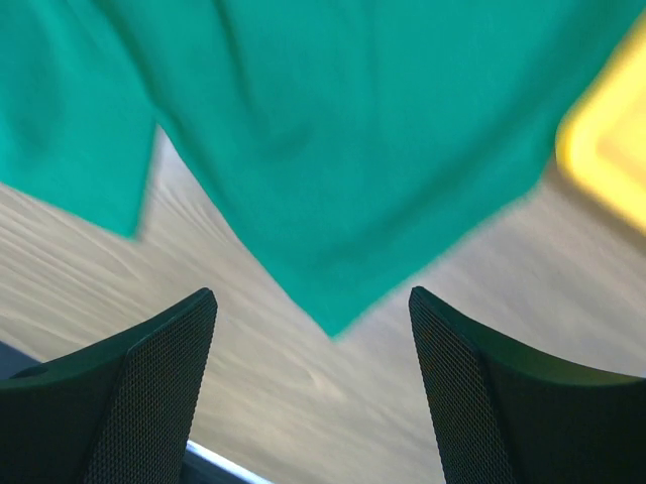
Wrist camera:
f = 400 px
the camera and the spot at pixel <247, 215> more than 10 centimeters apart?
yep

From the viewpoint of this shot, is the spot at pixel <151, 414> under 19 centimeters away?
yep

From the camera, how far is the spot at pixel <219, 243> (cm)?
26 centimeters

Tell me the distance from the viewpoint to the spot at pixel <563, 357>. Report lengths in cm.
29 centimeters

